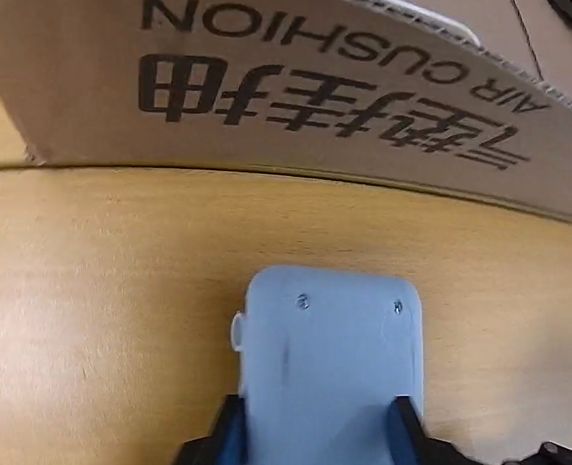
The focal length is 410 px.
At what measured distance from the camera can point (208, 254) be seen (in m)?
0.16

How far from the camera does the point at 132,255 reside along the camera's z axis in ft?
0.48

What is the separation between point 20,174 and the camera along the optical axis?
5.43 inches

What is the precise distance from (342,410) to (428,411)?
82 millimetres

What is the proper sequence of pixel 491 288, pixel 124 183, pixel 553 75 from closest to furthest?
pixel 124 183, pixel 491 288, pixel 553 75

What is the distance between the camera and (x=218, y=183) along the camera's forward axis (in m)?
0.16

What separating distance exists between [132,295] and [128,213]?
3.1 centimetres

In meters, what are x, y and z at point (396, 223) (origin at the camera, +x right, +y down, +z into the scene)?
(0.050, -0.005, 0.183)

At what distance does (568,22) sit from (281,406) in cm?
42.6

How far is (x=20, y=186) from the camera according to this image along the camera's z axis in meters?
0.14

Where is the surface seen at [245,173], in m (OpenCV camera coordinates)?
(-0.016, -0.024, 0.166)

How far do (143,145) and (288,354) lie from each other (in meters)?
0.09

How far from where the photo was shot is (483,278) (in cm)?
19.3

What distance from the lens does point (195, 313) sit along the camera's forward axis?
5.89 inches

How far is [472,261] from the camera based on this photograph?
0.632 feet

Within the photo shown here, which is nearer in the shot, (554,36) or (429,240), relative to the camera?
(429,240)

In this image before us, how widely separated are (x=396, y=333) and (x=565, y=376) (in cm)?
17.7

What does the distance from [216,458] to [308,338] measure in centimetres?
4.2

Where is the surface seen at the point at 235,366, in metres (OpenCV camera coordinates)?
(-0.020, 0.050, 0.149)

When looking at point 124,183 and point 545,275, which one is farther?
point 545,275

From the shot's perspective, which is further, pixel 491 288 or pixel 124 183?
pixel 491 288

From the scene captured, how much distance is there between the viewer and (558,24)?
284mm

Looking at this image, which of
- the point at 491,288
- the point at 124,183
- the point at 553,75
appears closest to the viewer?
the point at 124,183
